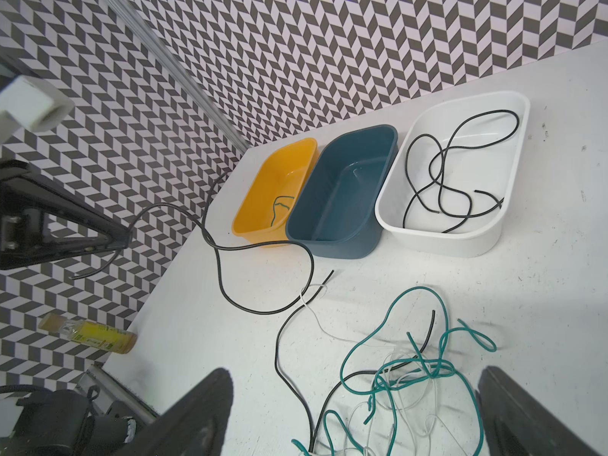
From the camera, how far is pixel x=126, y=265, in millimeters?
Pixel x=126, y=265 sits about 778 mm away.
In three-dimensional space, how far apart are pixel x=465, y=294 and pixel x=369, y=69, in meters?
Approximately 0.518 m.
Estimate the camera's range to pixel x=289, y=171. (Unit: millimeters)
I'd say 715 mm.
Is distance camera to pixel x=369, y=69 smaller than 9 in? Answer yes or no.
No
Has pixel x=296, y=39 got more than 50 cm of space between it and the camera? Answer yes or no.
Yes
